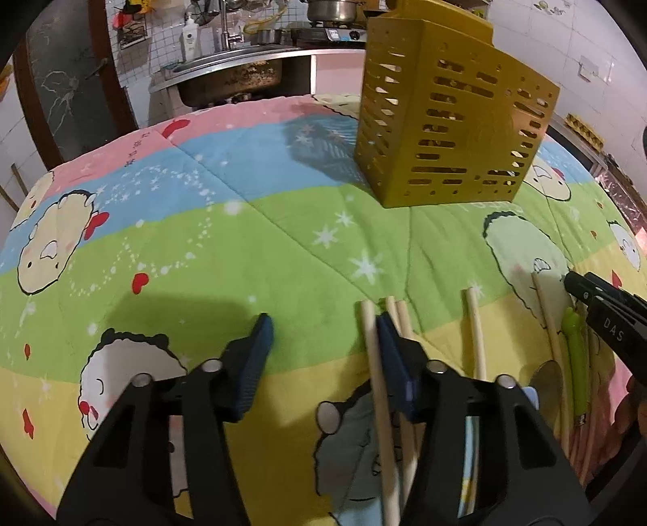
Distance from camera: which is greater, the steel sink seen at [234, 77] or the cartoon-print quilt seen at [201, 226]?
The steel sink is the farther one.
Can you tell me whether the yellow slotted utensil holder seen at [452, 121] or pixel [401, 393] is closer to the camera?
It's pixel [401, 393].
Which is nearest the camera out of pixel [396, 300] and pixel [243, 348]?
Pretty sure it's pixel [243, 348].
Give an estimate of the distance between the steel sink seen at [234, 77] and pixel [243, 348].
It comes to 39.0 inches.
